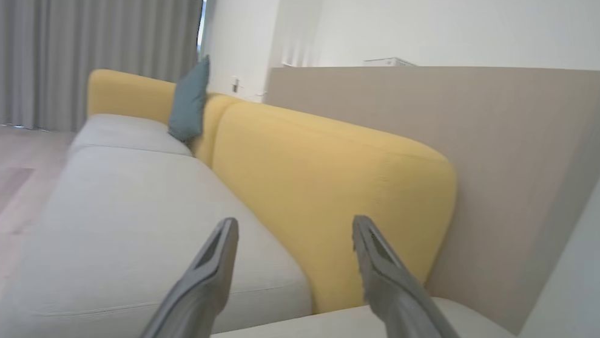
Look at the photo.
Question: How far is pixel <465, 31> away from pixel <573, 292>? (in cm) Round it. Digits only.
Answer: 89

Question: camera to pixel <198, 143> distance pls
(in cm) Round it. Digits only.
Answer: 171

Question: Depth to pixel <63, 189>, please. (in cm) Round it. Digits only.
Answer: 78

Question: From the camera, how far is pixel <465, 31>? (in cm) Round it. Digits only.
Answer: 109

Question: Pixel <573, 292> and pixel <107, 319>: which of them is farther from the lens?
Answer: pixel <573, 292>

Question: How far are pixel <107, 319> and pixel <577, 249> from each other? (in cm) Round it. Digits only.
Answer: 107

